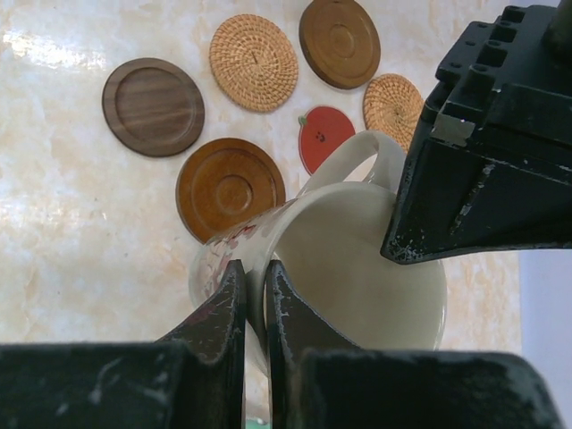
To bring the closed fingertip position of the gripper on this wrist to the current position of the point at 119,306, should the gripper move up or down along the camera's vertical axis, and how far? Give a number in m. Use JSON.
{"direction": "down", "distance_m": 0.056}

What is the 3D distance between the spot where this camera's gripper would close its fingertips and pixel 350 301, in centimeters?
7.0

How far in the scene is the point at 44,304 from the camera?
293 millimetres

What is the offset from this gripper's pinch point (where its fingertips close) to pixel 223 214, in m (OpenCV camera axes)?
(-0.049, -0.021, 0.216)

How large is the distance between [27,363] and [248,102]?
37.8cm

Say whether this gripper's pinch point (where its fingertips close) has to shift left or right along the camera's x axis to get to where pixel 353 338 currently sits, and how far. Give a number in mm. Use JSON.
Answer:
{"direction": "right", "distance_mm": 43}

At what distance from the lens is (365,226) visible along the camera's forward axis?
18.3 cm

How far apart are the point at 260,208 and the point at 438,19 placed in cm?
39.7

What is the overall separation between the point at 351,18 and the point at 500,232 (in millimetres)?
396

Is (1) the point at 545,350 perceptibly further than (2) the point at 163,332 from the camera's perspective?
Yes

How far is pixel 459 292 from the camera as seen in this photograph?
53.1 centimetres

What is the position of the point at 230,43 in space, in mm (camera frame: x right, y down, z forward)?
(-56, -170, 382)

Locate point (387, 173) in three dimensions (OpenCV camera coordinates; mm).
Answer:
(45, -18, 175)

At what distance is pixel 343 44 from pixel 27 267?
0.394 metres

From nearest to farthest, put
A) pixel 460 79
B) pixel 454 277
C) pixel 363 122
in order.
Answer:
pixel 460 79 → pixel 363 122 → pixel 454 277

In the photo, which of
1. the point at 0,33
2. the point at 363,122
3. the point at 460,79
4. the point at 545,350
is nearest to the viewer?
the point at 460,79

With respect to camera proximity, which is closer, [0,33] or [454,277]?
[0,33]

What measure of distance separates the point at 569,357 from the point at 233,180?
0.549 m

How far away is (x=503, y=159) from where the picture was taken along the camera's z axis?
11.0 centimetres

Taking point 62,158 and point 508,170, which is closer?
point 508,170

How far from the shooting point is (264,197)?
386 millimetres

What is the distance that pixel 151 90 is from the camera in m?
0.341

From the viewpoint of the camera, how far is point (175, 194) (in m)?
0.348

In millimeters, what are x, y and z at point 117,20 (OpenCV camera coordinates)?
(-150, -172, 335)

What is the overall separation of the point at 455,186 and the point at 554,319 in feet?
1.909

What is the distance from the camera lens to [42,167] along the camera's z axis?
0.981 ft

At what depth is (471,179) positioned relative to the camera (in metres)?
0.133
